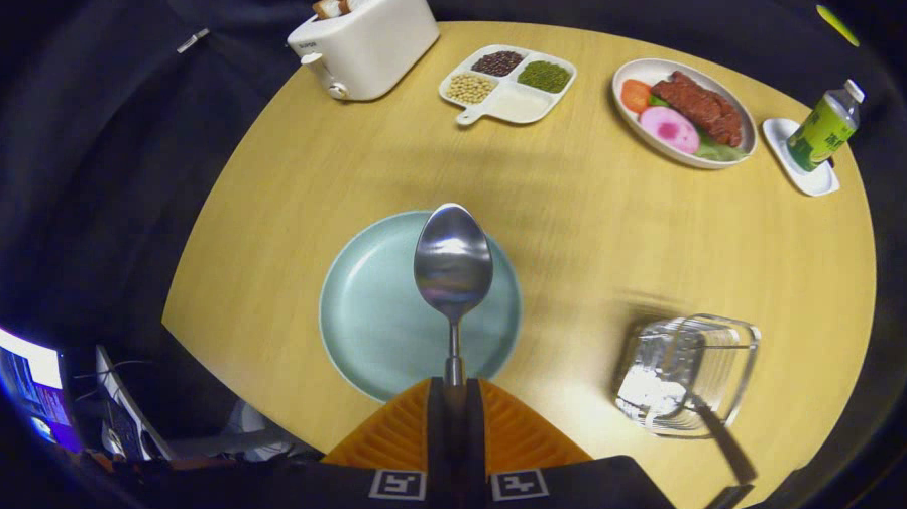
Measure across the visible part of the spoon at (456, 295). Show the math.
Actual size ≈ 3.1 cm
Edges: (421, 295), (485, 295)
Size in pixels = 485 − 421 = 64 px
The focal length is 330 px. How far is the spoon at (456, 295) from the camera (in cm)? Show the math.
Depth = focal length × actual size / size in pixels = 330 × 3.1 / 64 = 16.0 cm
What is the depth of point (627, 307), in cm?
27.6
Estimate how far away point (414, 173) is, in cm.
37.9
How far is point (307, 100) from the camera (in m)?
0.496
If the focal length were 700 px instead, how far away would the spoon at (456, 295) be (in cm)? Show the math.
Depth = focal length × actual size / size in pixels = 700 × 3.1 / 64 = 33.9 cm
